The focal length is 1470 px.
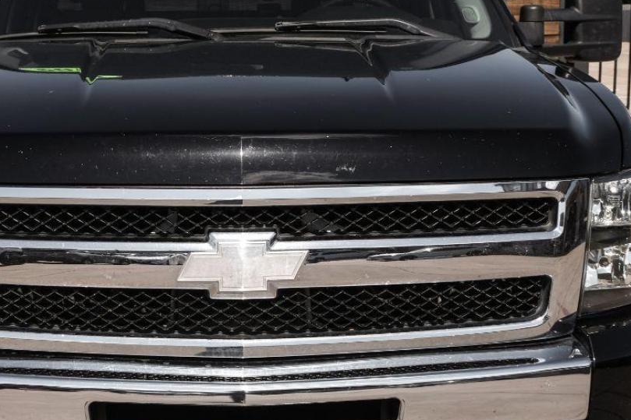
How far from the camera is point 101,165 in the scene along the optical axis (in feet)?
9.62

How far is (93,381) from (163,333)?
0.58 ft

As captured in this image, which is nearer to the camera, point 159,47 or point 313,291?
point 313,291

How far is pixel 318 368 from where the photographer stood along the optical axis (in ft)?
9.67

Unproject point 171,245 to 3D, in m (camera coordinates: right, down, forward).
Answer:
(-0.29, 0.07, 2.91)

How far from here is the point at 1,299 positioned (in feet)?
9.79

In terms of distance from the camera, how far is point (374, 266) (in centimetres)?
296

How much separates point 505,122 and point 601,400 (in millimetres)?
612

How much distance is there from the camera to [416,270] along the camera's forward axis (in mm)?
2975

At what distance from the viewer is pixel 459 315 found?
3.06m

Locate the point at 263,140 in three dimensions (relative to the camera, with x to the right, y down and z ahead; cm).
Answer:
(-11, -14, 296)

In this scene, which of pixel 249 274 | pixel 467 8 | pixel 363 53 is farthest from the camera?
pixel 467 8

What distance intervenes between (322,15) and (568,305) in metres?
1.57

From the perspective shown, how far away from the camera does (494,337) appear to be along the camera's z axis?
9.96 ft

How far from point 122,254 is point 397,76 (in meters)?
0.87

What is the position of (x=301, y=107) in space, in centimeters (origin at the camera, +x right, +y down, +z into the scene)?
(-3, -22, 311)

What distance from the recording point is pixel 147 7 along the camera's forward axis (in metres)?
4.35

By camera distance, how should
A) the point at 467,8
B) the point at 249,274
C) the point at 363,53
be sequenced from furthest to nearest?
the point at 467,8 > the point at 363,53 > the point at 249,274

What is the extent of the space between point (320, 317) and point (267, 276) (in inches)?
6.3

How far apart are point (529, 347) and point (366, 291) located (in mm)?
357

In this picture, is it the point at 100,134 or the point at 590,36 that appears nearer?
the point at 100,134

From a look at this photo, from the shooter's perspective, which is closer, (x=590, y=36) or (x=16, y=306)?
(x=16, y=306)

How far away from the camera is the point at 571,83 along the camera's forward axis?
3.54 meters
